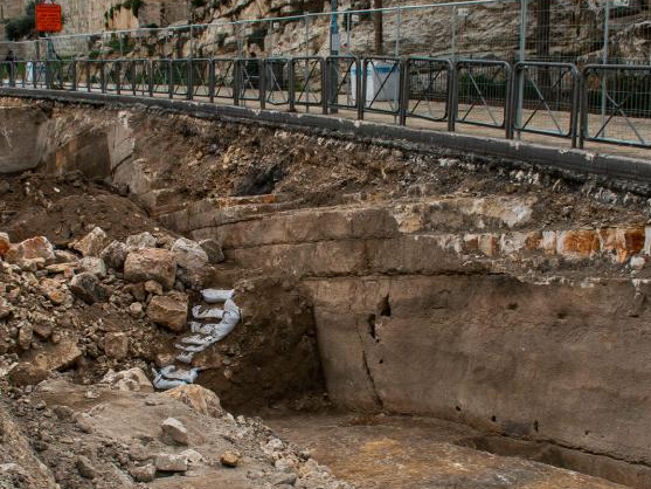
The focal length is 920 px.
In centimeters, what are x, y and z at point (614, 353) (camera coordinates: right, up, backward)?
(257, -97, -831)

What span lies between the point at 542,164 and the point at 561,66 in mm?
988

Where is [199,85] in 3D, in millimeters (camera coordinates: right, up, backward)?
(-2302, 2888, -16699)

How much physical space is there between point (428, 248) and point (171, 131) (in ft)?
24.2

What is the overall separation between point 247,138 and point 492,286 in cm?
605

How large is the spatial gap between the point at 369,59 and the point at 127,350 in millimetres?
4852

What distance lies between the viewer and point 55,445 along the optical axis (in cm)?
587

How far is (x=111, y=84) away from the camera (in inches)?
805

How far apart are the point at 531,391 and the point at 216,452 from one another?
349 cm

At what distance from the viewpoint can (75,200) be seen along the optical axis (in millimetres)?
14787

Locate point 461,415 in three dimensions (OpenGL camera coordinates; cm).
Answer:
(141, -178, -967)

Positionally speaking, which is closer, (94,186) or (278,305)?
(278,305)

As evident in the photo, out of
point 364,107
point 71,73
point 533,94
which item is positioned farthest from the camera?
point 71,73

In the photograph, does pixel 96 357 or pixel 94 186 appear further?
pixel 94 186

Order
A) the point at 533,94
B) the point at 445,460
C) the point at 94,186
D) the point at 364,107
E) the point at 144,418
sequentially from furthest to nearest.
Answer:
the point at 94,186 > the point at 364,107 > the point at 533,94 > the point at 445,460 > the point at 144,418

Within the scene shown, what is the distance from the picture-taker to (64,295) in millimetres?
10854

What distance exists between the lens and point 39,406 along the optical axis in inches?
262

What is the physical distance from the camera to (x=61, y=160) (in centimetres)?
1928

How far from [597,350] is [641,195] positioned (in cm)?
145

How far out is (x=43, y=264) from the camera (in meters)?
11.8

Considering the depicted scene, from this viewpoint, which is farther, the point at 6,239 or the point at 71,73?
the point at 71,73

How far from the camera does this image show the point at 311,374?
11.3m

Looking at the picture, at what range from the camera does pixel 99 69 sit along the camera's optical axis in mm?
20905
